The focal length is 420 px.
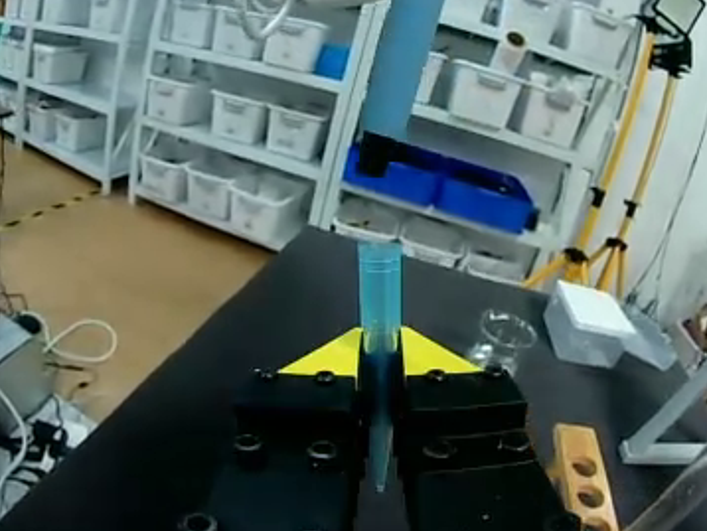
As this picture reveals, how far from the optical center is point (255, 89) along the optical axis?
7.517ft

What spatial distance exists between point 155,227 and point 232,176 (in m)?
0.526

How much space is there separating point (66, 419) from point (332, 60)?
68.76 inches

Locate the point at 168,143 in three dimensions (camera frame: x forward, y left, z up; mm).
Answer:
(2369, 1180, 720)

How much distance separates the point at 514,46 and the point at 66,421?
6.252 ft

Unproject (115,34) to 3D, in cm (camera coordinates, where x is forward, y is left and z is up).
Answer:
(184.4, 141.7, 123.5)

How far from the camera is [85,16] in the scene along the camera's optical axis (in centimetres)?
211.7

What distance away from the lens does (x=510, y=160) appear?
2.177m

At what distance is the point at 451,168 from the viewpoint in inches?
84.58

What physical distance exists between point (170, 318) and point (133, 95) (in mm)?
1708

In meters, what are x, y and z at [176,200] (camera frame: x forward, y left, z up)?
(2.140, 0.979, 0.323)

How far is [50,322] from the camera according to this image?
1.246 metres

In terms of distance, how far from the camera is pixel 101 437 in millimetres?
268

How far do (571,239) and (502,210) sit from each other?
43.3cm

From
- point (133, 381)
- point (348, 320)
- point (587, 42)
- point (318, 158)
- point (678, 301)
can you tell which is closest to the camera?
point (348, 320)

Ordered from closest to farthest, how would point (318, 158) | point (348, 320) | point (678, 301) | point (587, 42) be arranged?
1. point (348, 320)
2. point (587, 42)
3. point (318, 158)
4. point (678, 301)

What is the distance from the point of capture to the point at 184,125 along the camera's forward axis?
202.8 centimetres

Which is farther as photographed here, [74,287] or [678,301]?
[678,301]

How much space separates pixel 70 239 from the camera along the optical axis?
173.2 centimetres

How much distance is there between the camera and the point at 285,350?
43.7cm

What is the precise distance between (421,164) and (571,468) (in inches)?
78.40

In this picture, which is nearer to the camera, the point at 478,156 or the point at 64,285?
the point at 64,285

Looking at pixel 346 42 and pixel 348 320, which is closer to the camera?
pixel 348 320
